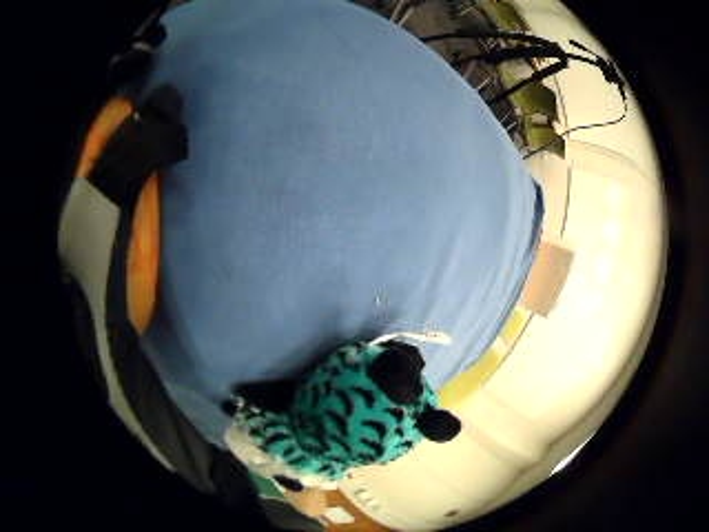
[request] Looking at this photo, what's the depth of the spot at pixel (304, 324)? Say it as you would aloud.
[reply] Six centimetres
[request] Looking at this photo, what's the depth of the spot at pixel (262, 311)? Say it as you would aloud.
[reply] Five centimetres
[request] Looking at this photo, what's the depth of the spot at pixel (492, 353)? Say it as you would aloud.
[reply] Sixty-seven centimetres
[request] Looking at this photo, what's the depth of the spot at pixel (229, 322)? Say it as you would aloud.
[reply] Five centimetres
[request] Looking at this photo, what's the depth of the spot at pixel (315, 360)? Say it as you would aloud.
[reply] Seven centimetres
